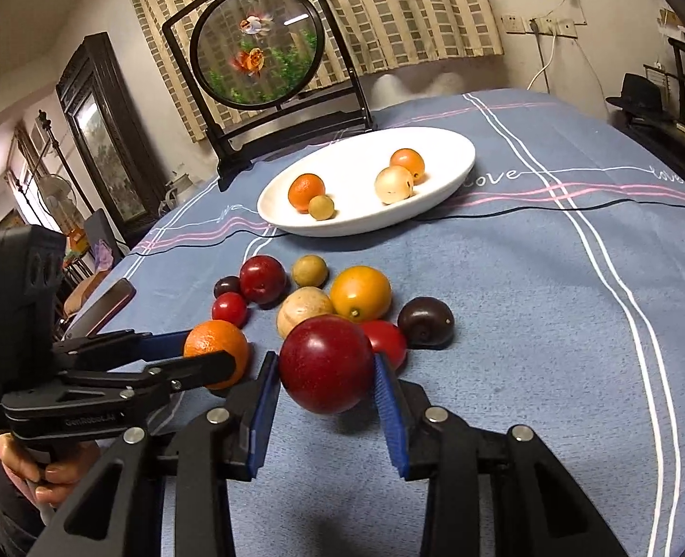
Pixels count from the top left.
<question>How far is the plum @ (325, 363) from where the picture was taken?
[1] 16.2 cm
[2] 6.4 cm
[3] 10.2 cm
[4] 25.7 cm</question>
<answer>3</answer>
<question>Let me know how far beyond the spot at (406, 140) the spot at (279, 146) sits along the viewing direction.
[1] 42.0 cm
[2] 81.4 cm
[3] 157.8 cm
[4] 21.6 cm</question>
<answer>4</answer>
<question>distance from camera to the spot at (262, 79)?
[1] 78.0 cm
[2] 123.1 cm
[3] 194.3 cm
[4] 49.4 cm</question>
<answer>4</answer>
<question>Note to self: check how much farther the spot at (106, 111) is from the camera than the spot at (244, 504).
[1] 167.7 cm
[2] 90.8 cm</question>
<answer>2</answer>
